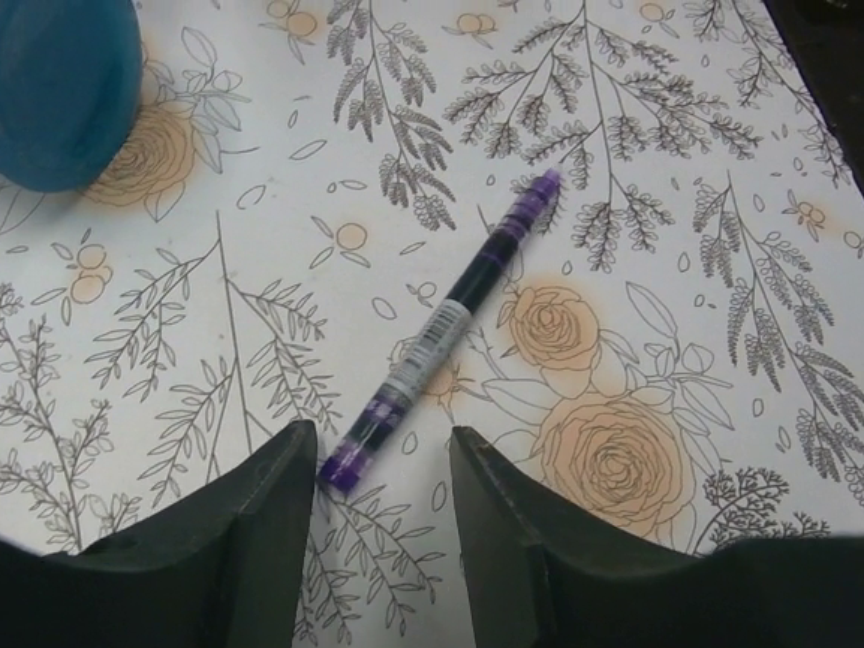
<question>If a tool sits on the right side of the blue jar in the camera's view and pushes it sideways, will the blue jar move away from the gripper?
A) no B) yes</question>
<answer>B) yes</answer>
<question>To slide the blue jar toward the centre of the photo, which side of it should you push on, right or left?
A) left B) right</question>
<answer>A) left</answer>
